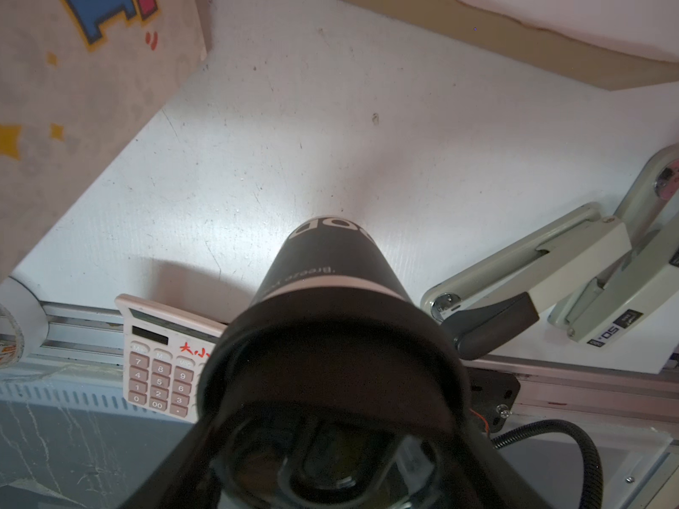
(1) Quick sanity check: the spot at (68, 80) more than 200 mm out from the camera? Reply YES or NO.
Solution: NO
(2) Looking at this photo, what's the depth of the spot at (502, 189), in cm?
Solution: 23.2 cm
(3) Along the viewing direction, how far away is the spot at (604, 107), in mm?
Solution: 212 mm
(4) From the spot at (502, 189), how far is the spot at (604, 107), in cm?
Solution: 8.1 cm
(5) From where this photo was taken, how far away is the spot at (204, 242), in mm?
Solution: 248 mm
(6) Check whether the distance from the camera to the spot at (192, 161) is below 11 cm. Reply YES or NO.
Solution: NO
